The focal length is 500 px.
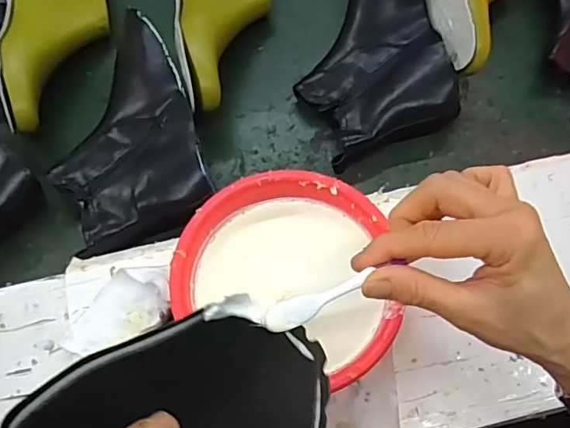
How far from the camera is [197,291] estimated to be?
435 millimetres

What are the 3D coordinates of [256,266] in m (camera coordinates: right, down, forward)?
(-0.025, 0.048, 0.448)

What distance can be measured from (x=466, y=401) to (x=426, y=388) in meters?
0.04

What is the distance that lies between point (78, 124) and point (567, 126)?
58.4 centimetres

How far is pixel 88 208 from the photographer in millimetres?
546

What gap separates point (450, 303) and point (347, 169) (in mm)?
303

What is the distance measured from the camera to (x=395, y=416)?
0.43 meters

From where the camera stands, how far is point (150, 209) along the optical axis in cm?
53.1

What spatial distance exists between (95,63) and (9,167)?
0.662 feet

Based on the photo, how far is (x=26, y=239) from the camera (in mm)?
555

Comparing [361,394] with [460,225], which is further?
[361,394]

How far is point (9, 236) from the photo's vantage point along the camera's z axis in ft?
1.80

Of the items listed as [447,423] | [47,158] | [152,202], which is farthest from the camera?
[47,158]

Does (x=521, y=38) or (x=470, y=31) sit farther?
(x=521, y=38)

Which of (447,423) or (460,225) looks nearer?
(460,225)

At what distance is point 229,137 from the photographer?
1.996 ft

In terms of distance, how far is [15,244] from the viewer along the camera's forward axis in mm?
547

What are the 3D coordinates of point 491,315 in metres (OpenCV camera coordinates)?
(0.113, 0.056, 0.268)

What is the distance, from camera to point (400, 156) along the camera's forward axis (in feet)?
1.89

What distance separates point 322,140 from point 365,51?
0.11 meters

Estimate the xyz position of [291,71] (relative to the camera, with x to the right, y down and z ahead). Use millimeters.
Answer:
(9, -172, 642)

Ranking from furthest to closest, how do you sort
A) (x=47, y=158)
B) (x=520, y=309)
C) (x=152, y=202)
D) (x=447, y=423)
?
(x=47, y=158) → (x=152, y=202) → (x=447, y=423) → (x=520, y=309)

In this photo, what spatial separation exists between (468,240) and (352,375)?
163 mm
